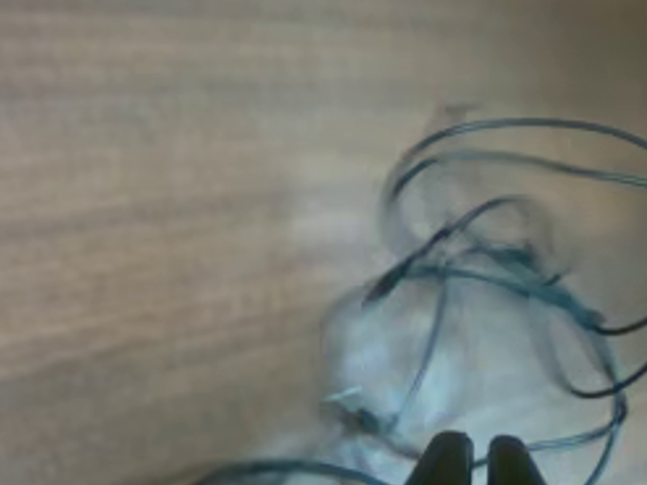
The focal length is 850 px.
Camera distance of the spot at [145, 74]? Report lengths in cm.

Roughly 41.9 cm from the viewpoint.

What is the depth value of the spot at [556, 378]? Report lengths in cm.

Approximately 52.5 cm.

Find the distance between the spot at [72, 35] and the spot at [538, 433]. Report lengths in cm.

33.2 cm

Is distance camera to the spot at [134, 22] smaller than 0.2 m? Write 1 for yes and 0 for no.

0

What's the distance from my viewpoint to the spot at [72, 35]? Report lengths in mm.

The camera is 403 mm from the spot at [72, 35].

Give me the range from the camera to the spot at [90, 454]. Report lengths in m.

0.360 m from the camera.

